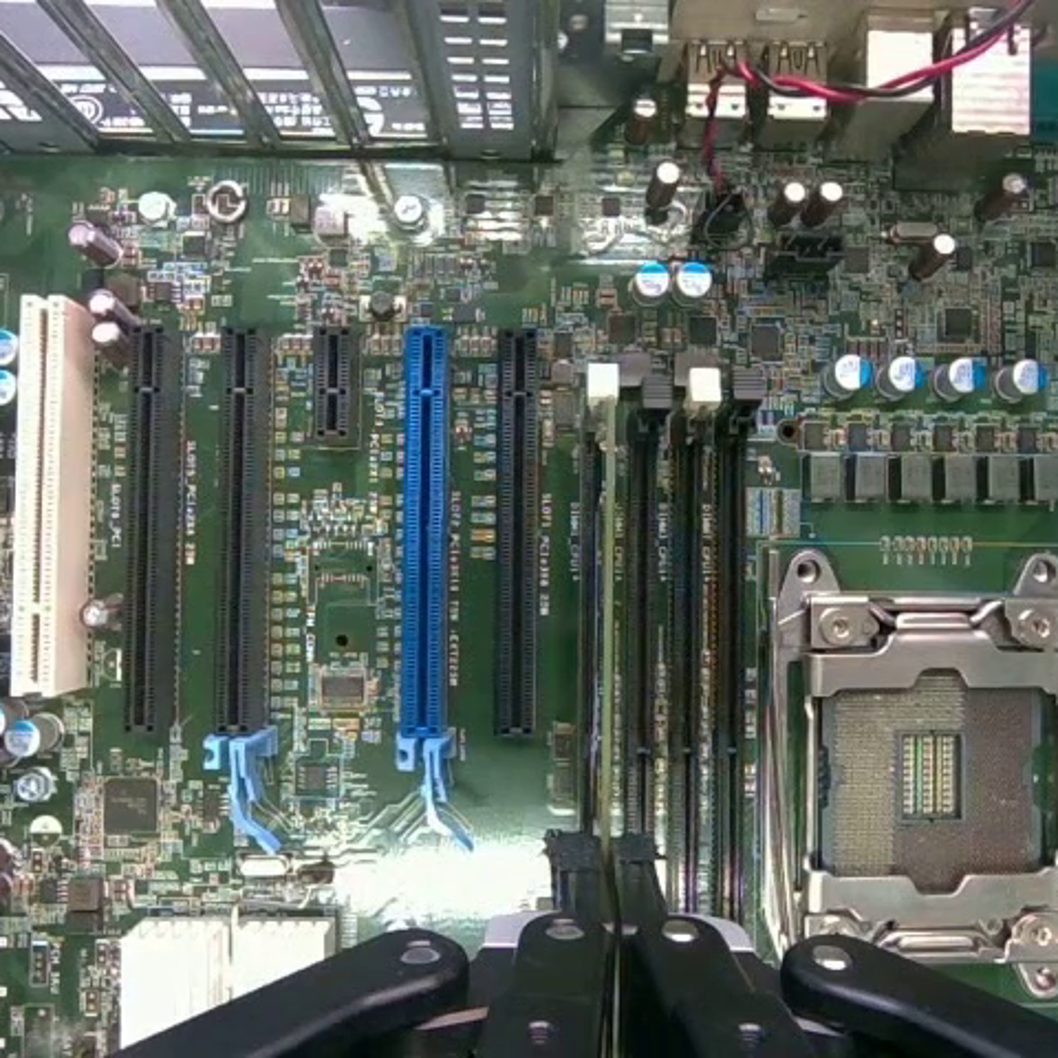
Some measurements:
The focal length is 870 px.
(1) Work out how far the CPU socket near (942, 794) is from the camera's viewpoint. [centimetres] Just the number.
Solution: 19.8
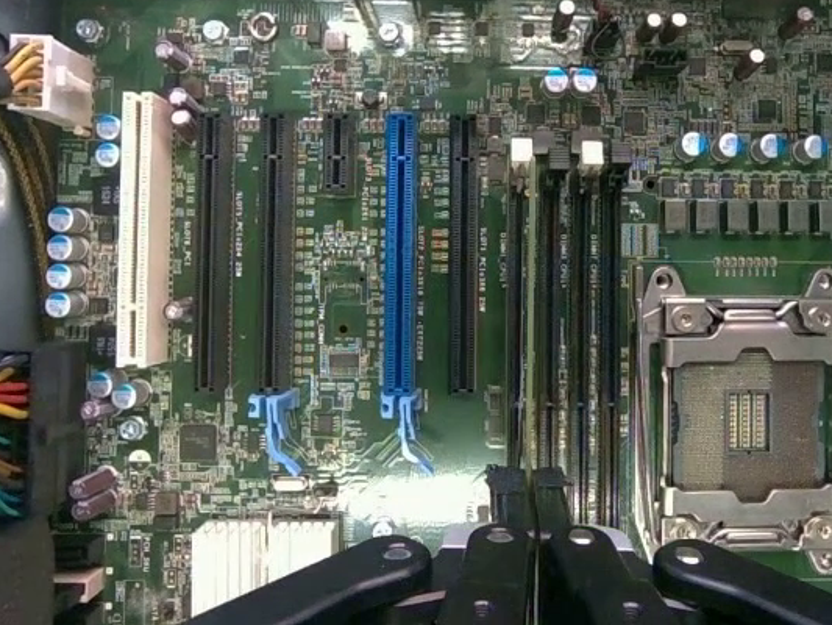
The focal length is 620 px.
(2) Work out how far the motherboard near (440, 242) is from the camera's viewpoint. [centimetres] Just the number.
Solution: 20.5
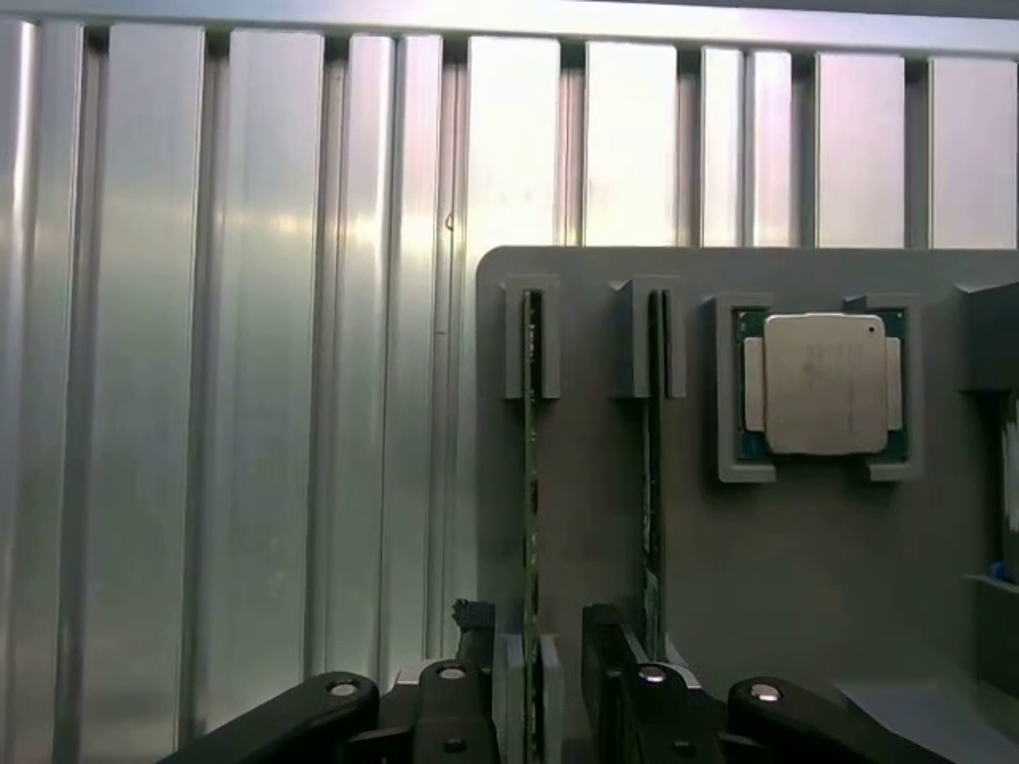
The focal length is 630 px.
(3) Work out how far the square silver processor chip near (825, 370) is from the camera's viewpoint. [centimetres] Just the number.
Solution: 18.8
